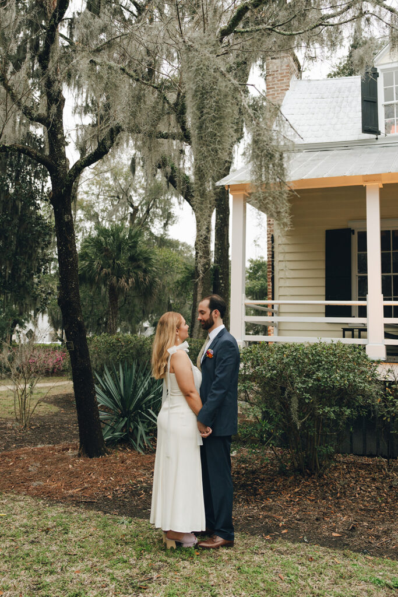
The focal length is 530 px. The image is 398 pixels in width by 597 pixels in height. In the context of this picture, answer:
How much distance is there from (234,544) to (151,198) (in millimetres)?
18740

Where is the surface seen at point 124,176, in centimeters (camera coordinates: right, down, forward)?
(-374, -616, 2655)

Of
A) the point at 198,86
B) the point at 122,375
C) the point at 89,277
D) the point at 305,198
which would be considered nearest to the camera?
the point at 198,86

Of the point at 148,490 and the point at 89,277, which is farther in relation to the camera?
the point at 89,277

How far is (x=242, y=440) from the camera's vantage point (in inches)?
222

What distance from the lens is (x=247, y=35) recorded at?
640 centimetres

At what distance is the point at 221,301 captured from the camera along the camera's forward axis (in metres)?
4.14

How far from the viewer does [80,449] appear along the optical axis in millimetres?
7152

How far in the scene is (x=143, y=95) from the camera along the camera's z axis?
22.4ft

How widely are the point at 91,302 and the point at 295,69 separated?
45.6 feet

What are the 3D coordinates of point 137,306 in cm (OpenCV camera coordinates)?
(-269, 37, 2312)

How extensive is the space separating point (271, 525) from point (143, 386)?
3609mm

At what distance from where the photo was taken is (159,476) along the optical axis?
12.6 ft

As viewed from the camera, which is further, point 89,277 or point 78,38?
point 89,277

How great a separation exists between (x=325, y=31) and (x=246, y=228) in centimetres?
294

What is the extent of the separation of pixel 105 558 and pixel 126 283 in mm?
13155

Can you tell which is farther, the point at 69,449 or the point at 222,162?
the point at 69,449

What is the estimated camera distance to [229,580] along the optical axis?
3.38 metres

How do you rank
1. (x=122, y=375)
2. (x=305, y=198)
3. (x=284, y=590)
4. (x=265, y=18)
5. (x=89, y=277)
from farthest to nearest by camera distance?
(x=89, y=277) → (x=305, y=198) → (x=122, y=375) → (x=265, y=18) → (x=284, y=590)

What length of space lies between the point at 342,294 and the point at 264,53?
4125 mm

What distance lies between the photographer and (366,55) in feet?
20.9

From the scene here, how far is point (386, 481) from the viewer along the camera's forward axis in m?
5.80

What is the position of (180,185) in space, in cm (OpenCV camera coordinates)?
(-29, -184, 852)
